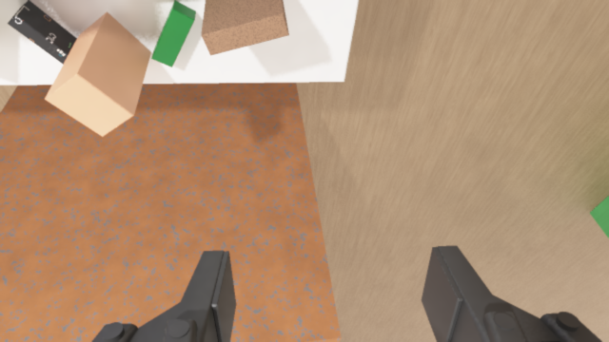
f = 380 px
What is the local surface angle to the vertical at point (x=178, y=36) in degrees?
90
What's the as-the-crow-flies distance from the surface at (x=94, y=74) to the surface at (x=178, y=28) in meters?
0.097
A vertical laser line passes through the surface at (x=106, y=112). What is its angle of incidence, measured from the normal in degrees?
0
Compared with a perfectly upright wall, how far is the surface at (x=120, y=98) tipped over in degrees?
1
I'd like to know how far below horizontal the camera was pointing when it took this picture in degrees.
41
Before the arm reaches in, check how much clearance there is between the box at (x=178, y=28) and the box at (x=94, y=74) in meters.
0.004
